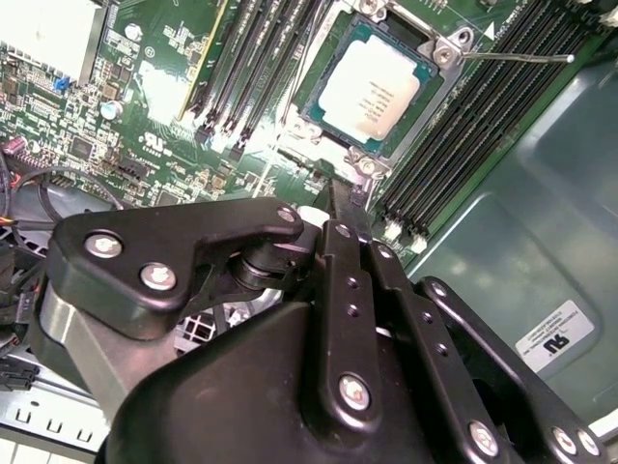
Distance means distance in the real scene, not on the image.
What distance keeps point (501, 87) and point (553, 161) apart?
0.158ft

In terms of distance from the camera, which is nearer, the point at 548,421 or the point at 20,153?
the point at 548,421

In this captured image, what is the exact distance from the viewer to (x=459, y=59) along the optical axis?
196 millimetres

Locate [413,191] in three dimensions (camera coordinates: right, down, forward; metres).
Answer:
(0.065, -0.023, 0.235)

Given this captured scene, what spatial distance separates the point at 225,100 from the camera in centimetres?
21.0

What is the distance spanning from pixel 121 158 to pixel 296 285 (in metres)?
0.171

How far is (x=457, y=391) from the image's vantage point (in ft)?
0.240

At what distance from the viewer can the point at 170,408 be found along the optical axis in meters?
0.053

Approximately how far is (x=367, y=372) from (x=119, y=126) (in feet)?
0.702

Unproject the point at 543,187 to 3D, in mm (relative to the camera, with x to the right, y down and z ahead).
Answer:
(118, -21, 190)

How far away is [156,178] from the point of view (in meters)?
0.239

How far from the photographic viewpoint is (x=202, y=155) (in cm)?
23.1

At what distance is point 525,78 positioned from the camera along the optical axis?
201 mm

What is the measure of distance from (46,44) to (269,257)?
0.592 ft

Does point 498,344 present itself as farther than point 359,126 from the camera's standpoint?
No

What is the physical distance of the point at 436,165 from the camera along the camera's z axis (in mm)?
227

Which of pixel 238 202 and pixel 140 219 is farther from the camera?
pixel 238 202
